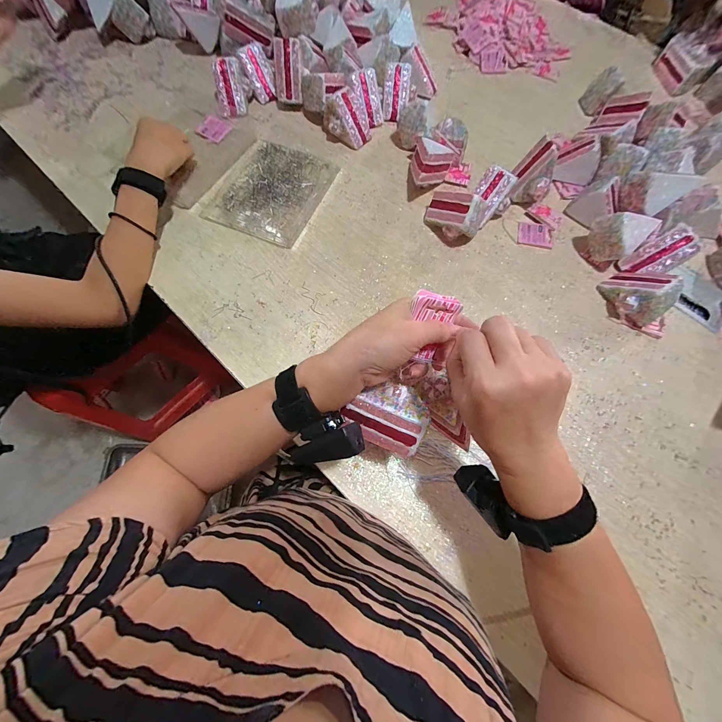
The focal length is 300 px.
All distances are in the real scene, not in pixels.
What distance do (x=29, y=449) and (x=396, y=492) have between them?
1.487m

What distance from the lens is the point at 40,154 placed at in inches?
21.06

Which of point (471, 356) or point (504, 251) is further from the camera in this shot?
point (504, 251)

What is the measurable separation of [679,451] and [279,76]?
2.915ft

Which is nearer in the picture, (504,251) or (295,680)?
(295,680)

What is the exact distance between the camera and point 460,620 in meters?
0.218

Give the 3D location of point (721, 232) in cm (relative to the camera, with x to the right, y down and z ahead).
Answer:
(60.5, -21.6, 51.1)

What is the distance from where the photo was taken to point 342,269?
1.627 feet

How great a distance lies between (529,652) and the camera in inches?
13.29

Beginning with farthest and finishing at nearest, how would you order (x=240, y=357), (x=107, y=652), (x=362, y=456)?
(x=240, y=357), (x=362, y=456), (x=107, y=652)

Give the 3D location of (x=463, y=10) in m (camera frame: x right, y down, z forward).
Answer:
(0.239, -0.820, 0.712)

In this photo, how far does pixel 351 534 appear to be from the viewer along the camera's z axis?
0.901ft

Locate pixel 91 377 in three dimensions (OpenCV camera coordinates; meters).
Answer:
(-0.783, 0.049, 0.883)

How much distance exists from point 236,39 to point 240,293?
20.77 inches

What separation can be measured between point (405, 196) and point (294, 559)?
0.560 m

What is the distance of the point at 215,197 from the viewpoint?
532 millimetres

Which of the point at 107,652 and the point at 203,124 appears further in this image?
the point at 203,124

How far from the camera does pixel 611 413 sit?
42.6cm

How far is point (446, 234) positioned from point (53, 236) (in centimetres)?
80.5

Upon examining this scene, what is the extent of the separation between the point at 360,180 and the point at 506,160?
28.1 centimetres

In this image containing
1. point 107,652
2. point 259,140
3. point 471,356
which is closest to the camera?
point 107,652

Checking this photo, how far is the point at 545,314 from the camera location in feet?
1.558

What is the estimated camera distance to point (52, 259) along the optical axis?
63.4cm
